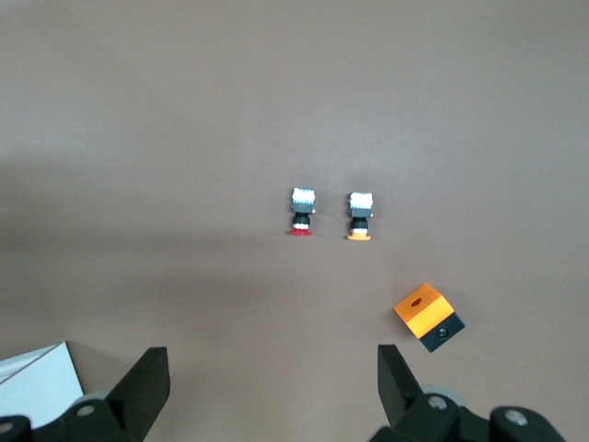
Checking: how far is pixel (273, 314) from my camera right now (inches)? 24.8 inches
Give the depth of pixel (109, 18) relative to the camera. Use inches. 22.6 inches
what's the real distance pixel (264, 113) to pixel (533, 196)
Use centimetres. 48.1 centimetres
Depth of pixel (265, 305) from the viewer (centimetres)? 62.8 centimetres
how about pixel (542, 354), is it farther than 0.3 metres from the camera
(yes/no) Yes
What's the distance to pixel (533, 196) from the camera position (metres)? 0.608 metres
